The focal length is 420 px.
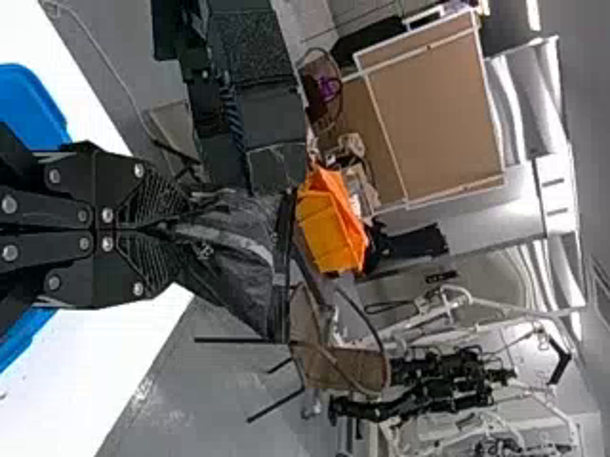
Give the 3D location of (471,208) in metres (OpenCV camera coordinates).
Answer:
(2.005, -0.241, 4.897)

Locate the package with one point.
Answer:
(237,258)

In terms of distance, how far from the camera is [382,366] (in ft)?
6.711

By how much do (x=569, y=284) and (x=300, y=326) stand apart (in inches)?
166.88

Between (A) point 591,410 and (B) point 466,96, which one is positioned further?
(A) point 591,410

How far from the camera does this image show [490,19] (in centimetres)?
495.8

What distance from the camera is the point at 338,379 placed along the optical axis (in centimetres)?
193.2

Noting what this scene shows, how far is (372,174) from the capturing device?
3588 mm

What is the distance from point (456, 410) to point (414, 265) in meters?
2.151

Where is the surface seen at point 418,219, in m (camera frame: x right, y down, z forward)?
(1.433, -0.109, 5.177)

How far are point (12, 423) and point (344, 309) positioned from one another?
353.3cm

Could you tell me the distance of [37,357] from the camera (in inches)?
18.93

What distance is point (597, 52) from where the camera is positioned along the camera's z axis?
3248 millimetres

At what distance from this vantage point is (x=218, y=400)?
2.011 m

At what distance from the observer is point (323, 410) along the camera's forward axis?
3.062 metres

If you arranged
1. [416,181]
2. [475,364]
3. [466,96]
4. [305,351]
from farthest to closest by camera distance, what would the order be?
[416,181] > [466,96] > [475,364] > [305,351]

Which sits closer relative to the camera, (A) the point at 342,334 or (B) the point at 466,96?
(B) the point at 466,96

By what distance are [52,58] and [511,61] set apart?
159.76 inches
